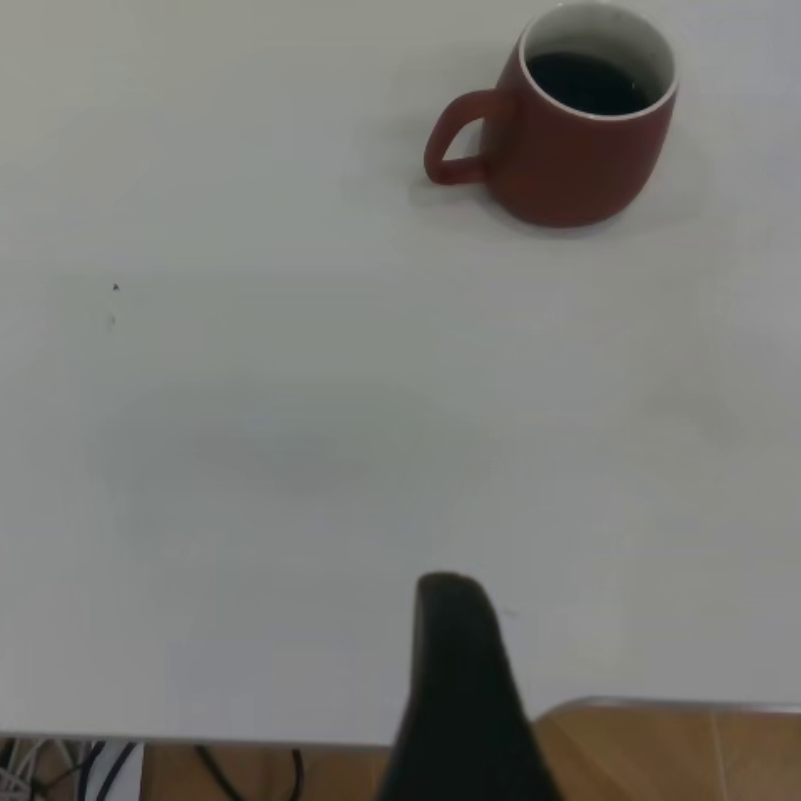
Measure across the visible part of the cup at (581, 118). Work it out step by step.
Actual span: about 9.0 cm
Edges: (498, 81), (659, 153)
Apparent span = sqrt((659 - 498)^2 + (153 - 81)^2) = 176 px
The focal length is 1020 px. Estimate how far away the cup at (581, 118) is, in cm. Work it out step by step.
Distance from the camera = focal length * actual span / apparent span = 1020 * 9.0 / 176 = 52.2 cm
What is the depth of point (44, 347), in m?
0.539
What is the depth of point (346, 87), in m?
0.611
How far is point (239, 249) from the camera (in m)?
0.564
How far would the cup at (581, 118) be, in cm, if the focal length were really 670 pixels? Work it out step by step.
Distance from the camera = focal length * actual span / apparent span = 670 * 9.0 / 176 = 34.3 cm
